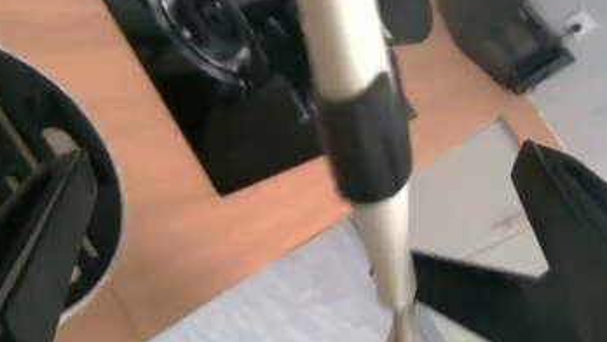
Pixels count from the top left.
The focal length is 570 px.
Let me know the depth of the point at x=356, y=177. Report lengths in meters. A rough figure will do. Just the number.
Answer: 0.13
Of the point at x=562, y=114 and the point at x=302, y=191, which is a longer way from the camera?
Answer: point at x=562, y=114
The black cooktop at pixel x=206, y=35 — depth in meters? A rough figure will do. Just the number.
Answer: 0.79
